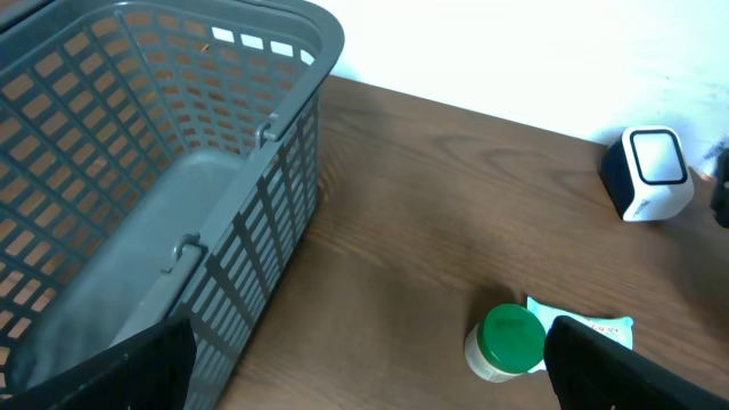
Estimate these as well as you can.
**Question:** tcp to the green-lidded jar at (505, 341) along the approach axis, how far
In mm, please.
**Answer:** 204 millimeters

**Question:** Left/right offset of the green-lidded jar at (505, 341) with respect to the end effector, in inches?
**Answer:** 5.5 inches right

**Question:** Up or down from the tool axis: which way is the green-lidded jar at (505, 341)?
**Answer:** down

